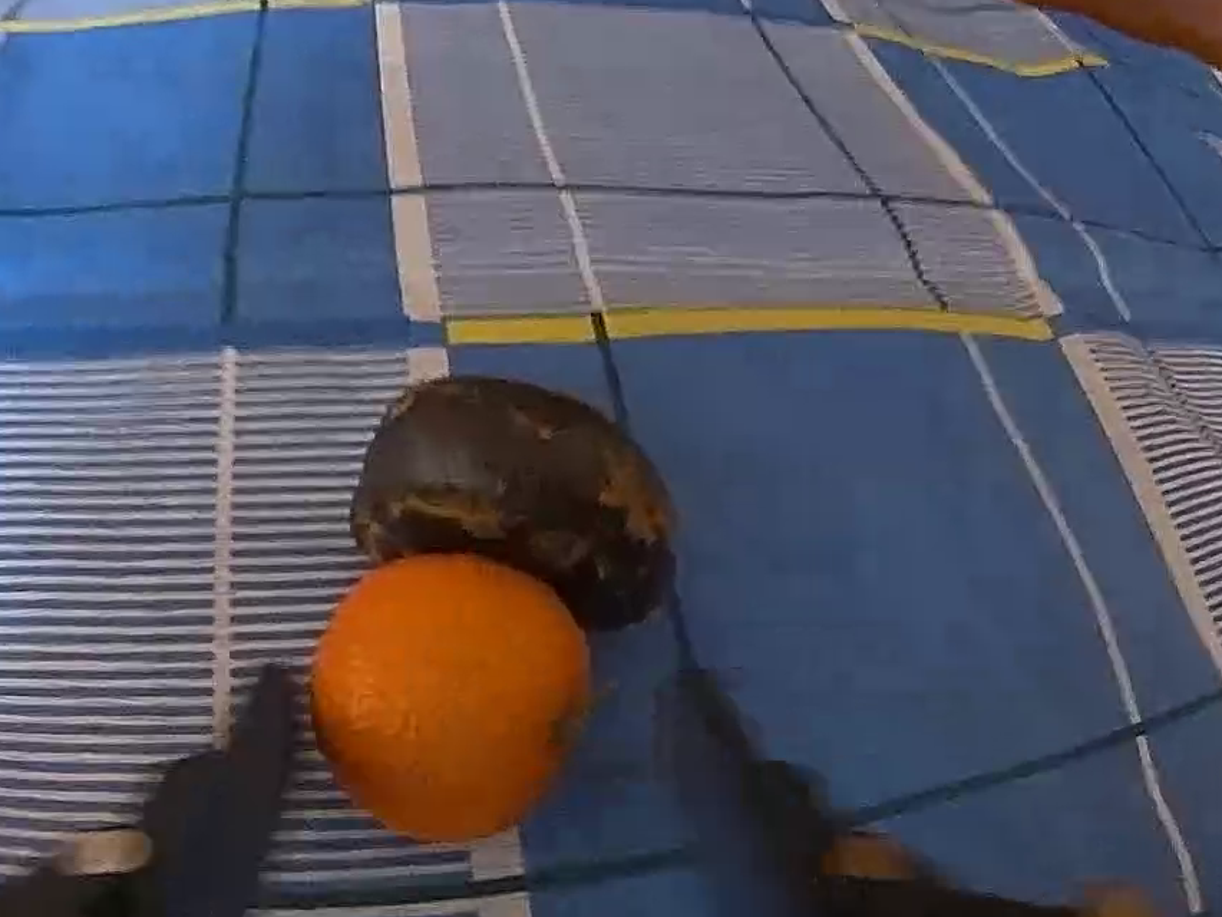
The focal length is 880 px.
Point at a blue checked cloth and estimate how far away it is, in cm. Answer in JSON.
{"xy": [1001, 336], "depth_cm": 19.8}
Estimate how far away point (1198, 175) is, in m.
0.26
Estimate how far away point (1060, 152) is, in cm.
26.2
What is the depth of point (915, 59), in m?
0.28
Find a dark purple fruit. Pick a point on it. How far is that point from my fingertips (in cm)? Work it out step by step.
Where the fingertips would meet: pixel (479, 681), depth ~ 13.1 cm
Dark purple fruit: pixel (507, 471), depth ~ 11.4 cm
Forward = object depth - fingertip depth = 11.4 - 13.1 = -1.7 cm
Right of the fingertips ~ 0.4 cm
Down from the fingertips ~ -3.2 cm
Total distance = sqrt(forward**2 + right**2 + down**2) = sqrt((-1.7)**2 + 0.4**2 + (-3.2)**2) = 3.6 cm
